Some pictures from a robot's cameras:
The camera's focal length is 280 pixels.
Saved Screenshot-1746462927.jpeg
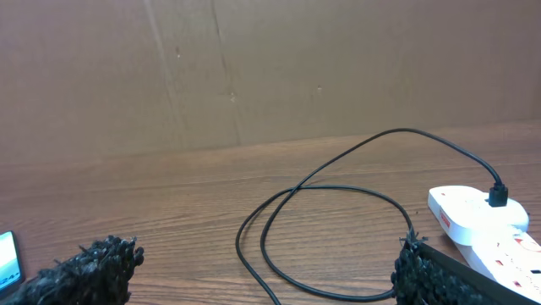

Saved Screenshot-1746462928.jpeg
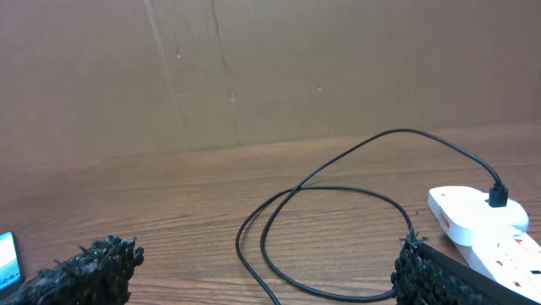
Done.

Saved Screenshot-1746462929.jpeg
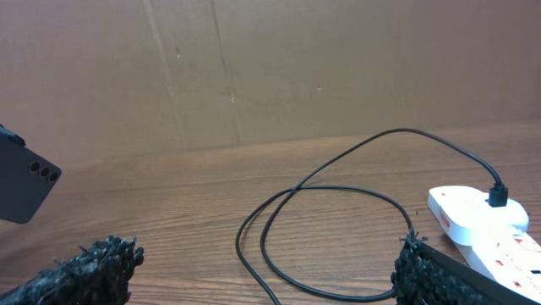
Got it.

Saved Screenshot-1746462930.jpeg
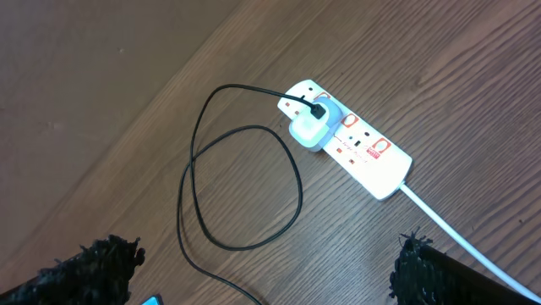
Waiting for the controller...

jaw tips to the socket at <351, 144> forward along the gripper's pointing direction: 26.2 cm.
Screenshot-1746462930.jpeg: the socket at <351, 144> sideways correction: 10.8 cm right.
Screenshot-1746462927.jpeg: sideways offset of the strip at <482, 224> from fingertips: 20.8 cm right.
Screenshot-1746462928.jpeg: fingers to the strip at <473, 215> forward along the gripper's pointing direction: 15.1 cm.
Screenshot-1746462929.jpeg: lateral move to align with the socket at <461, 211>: 19.9 cm right.
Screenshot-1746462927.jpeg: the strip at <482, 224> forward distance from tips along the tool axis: 14.2 cm.
